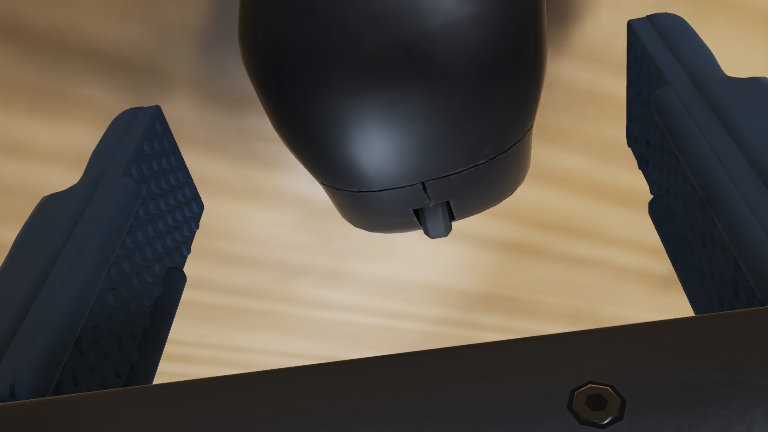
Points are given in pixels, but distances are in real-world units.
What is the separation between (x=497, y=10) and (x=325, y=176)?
5.3 centimetres

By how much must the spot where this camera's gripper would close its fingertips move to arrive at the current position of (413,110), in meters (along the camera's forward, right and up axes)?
(-0.013, 0.003, 0.000)

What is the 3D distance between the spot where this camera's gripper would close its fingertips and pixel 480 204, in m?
0.043

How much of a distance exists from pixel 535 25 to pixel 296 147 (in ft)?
0.178

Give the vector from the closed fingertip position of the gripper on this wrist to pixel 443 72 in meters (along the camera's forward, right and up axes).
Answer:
(-0.018, 0.009, 0.007)

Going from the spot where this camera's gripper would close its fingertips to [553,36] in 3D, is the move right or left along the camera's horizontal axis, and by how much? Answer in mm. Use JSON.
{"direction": "right", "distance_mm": 39}

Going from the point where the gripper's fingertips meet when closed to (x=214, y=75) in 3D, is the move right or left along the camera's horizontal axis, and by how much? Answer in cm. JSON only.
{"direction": "left", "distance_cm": 4.5}

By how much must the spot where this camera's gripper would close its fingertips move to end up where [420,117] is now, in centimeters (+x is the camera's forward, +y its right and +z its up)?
(-1.1, 0.5, -0.1)

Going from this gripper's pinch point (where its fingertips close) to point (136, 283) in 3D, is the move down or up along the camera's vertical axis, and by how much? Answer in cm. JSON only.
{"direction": "down", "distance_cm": 3.2}

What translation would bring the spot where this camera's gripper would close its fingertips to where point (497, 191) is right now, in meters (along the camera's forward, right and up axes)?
(0.028, 0.026, -0.014)

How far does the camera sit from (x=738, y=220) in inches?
3.52

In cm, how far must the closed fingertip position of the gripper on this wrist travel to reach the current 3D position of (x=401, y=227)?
4.3

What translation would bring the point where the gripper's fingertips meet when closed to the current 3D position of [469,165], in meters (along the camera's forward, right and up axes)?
(0.006, 0.016, -0.009)

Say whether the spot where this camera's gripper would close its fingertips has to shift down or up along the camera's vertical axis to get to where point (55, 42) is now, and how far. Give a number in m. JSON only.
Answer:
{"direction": "up", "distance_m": 0.021}

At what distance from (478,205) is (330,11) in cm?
7.6

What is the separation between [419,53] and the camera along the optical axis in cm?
13.0

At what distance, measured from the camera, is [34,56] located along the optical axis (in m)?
0.171

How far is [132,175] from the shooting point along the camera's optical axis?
5.24 inches

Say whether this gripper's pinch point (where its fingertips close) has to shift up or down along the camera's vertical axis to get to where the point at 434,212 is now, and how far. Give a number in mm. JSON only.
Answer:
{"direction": "down", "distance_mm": 19}

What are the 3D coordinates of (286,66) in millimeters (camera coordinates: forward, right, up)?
(133, -18, 28)
